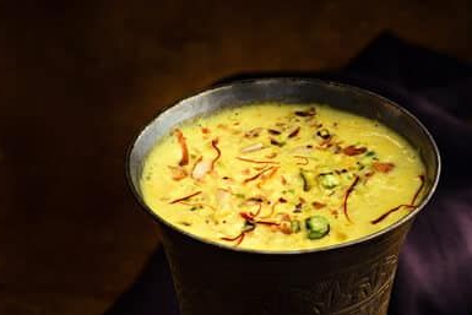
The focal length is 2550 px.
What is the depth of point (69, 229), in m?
0.895
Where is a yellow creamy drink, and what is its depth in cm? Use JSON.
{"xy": [283, 177], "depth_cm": 61.8}
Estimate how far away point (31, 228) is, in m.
0.895
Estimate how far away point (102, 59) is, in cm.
98.7
